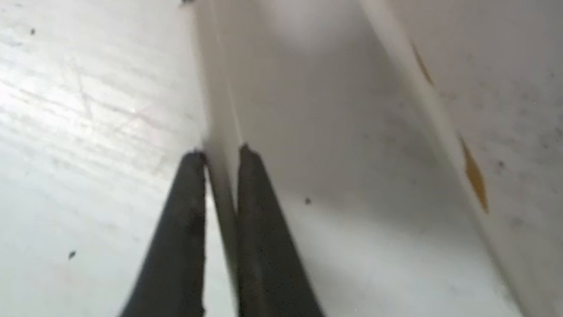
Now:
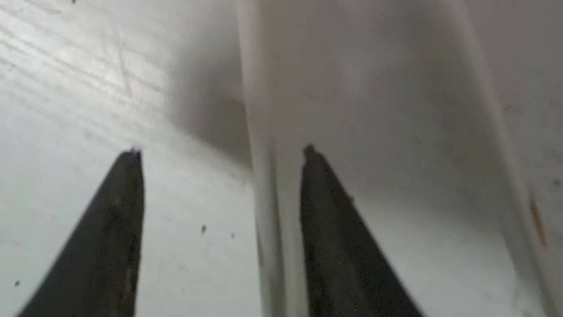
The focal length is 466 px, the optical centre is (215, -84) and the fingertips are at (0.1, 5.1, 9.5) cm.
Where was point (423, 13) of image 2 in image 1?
[351, 8]
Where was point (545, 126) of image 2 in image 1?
[481, 108]
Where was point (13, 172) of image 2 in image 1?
out of view
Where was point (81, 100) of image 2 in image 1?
[46, 128]
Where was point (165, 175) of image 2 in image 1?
[130, 195]
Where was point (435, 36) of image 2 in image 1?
[361, 26]
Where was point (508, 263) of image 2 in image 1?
[478, 252]
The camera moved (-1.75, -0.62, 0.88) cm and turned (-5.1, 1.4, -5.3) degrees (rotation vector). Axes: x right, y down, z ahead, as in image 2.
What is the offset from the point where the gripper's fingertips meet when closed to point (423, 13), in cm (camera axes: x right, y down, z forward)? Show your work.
Match in image 1: (351, 8)
Lens distortion: small
Without the rotation = (351, 8) rotated by (5.1, -1.4, 5.3) degrees = (330, -24)
Shift in x = 330 - 423 = -93 px
Pixels from centre = 330 - 215 = 115 px
Depth = (focal length * move right - pixels from centre * move ahead) / shift = (466 * (-1.75) - 115 * 0.88) / (-93) = (-815.5 - 101.2) / (-93) = -916.7 / (-93) = 9.9 cm
Right of the camera: about 4.4 cm
Down from the camera: about 1.9 cm
Offset = (right, down, depth) - fingertips = (4.4, 1.9, 9.9) - (0.1, 5.1, 9.5) = (4.3, -3.2, 0.4) cm
Between the fingers? no
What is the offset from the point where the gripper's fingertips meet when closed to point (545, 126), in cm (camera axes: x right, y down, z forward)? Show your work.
Match in image 1: (481, 108)
Lens distortion: small
Without the rotation = (481, 108) rotated by (5.1, -1.4, 5.3) degrees = (442, 81)
Shift in x = 442 - 545 = -103 px
Pixels from centre = 442 - 215 = 227 px
Depth = (focal length * move right - pixels from centre * move ahead) / shift = (466 * (-1.75) - 227 * 0.88) / (-103) = (-815.5 - 199.76) / (-103) = -1015.26 / (-103) = 9.9 cm
Right of the camera: about 7.0 cm
Down from the camera: about 4.2 cm
Offset = (right, down, depth) - fingertips = (7.0, 4.2, 9.9) - (0.1, 5.1, 9.5) = (6.9, -0.9, 0.4) cm
Between the fingers? no
